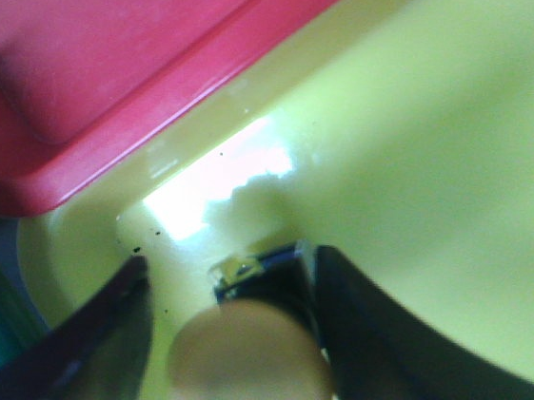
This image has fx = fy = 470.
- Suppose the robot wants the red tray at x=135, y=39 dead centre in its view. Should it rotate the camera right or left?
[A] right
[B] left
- B
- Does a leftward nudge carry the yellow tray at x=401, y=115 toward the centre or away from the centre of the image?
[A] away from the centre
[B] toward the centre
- B
